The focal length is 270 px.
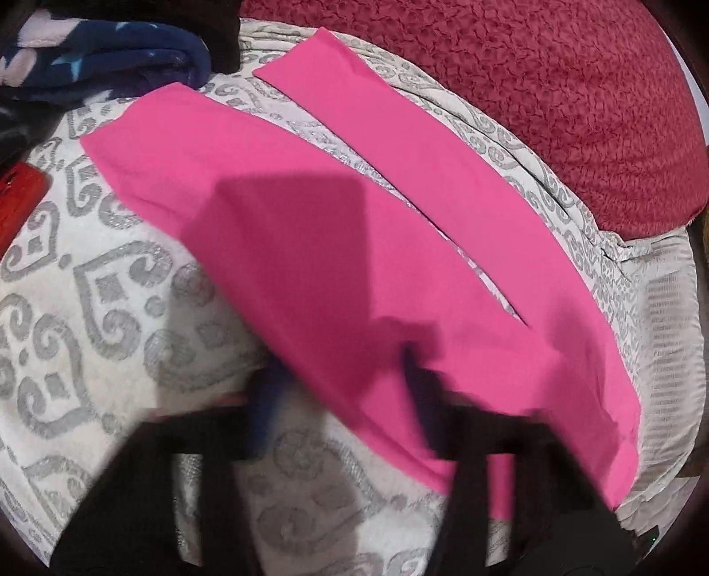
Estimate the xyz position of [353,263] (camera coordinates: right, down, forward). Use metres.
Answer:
(0.003, -0.011, 0.131)

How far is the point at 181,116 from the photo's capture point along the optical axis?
12.9cm

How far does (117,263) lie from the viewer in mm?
92

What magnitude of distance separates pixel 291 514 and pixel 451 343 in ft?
0.388

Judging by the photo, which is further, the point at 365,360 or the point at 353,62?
the point at 353,62

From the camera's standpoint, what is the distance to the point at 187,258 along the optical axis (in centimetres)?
10.4

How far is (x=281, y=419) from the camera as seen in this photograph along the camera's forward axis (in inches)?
3.86

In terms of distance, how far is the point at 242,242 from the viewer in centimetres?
11.0

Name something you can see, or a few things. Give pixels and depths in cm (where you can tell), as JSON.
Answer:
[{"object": "red packet", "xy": [18, 200]}, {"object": "dark red fleece blanket", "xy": [532, 89], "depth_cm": 25.5}]

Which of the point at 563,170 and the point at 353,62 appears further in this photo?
the point at 563,170

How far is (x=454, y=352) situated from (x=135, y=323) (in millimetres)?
158

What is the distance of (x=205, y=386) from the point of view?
9.0 cm

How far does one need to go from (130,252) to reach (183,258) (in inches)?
1.15

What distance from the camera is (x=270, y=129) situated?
144mm

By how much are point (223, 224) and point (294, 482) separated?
114mm

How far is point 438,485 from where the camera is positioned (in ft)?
0.343

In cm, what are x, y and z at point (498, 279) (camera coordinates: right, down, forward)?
(11.6, -0.5, 18.4)

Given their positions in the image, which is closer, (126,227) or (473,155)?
(126,227)
